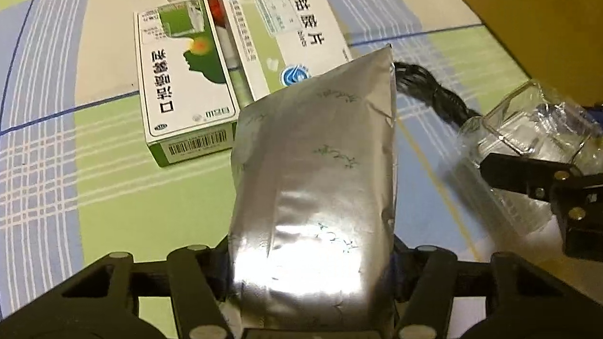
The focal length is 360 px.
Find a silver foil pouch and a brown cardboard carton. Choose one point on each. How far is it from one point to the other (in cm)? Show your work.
Silver foil pouch: at (313, 153), depth ~ 12.2 cm
Brown cardboard carton: at (572, 7), depth ~ 21.5 cm
Gap in the image plane ~ 23.4 cm
Depth gap = 21.5 - 12.2 = 9.3 cm
Straight-line distance = sqrt(gap in the image plane**2 + depth gap**2) = sqrt(23.4**2 + 9.3**2) = 25.2 cm
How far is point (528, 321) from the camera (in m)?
0.057
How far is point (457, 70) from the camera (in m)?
0.277
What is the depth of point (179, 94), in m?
0.193
